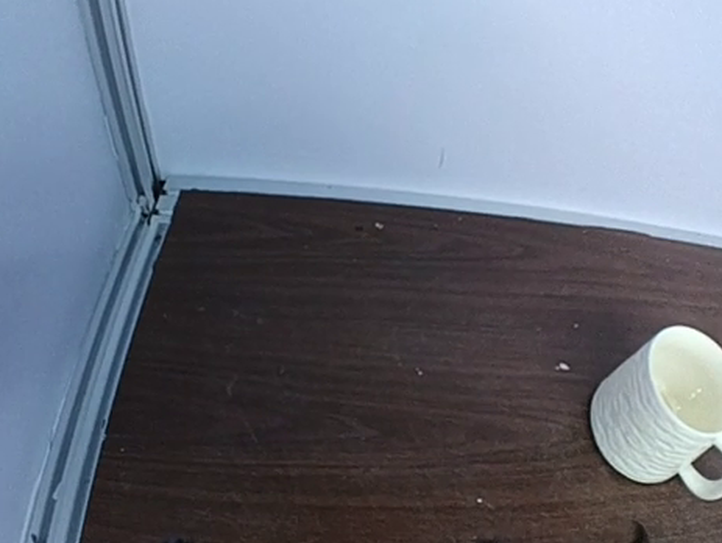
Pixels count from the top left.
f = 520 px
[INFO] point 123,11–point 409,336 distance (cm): 37.2
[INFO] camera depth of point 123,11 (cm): 38.7
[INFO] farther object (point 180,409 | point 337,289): point 337,289
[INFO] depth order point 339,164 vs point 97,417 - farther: point 339,164
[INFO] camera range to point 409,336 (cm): 42.6
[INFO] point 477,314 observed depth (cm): 44.7
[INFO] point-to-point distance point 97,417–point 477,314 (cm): 32.4
